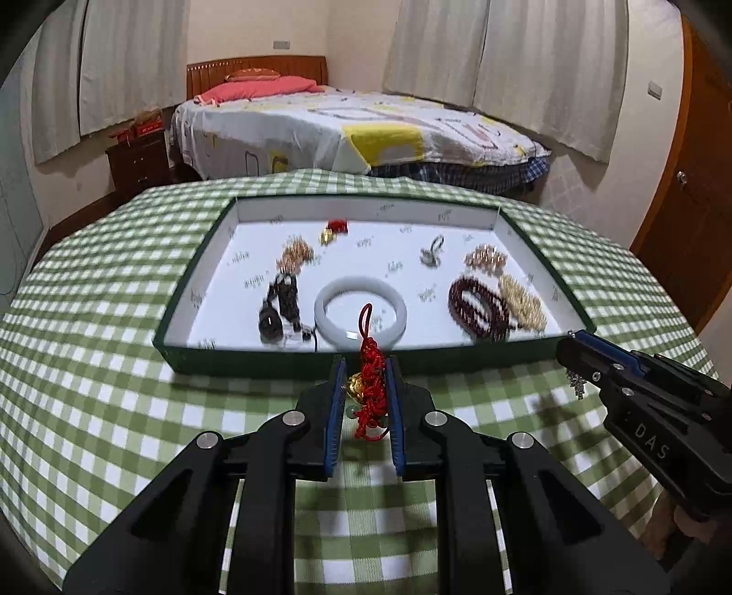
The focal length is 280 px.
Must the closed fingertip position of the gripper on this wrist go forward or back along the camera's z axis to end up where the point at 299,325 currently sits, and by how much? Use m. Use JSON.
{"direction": "forward", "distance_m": 0.071}

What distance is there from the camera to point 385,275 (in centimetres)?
25.8

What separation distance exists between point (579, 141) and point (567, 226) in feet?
3.885

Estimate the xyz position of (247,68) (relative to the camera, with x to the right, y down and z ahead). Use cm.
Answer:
(-101.7, -193.2, 165.4)

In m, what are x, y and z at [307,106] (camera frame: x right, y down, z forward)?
(-0.195, -0.618, 0.759)

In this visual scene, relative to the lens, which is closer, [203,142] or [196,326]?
[196,326]

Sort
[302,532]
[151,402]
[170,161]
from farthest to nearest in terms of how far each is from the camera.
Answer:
[170,161], [151,402], [302,532]

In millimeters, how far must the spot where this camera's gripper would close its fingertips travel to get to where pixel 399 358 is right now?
36

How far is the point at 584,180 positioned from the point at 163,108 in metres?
2.929

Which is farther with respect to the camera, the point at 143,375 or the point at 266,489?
the point at 143,375

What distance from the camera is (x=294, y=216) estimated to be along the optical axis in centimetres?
31.4

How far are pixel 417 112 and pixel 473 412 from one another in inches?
44.68

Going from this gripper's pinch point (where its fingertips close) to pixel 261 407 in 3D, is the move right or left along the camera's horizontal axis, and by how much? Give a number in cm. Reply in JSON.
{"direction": "left", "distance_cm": 6.5}

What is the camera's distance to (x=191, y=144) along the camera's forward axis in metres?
1.221

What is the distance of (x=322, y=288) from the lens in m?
0.224

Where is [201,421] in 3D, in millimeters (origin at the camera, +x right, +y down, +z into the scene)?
(-103, 78, 141)

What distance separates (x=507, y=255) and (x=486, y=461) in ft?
0.979

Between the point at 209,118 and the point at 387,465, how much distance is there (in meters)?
1.439

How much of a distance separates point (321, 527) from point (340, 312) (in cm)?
15.5

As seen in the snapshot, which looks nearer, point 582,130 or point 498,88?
point 582,130

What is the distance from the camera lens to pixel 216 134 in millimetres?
893

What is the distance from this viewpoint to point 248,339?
0.191 metres

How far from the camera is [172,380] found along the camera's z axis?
0.516 ft

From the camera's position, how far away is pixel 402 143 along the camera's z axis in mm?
553

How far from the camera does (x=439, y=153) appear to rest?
657mm

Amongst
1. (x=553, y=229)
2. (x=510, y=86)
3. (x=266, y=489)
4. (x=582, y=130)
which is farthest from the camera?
(x=510, y=86)

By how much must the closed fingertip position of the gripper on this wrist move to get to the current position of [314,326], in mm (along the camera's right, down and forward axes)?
(-39, -12, 77)
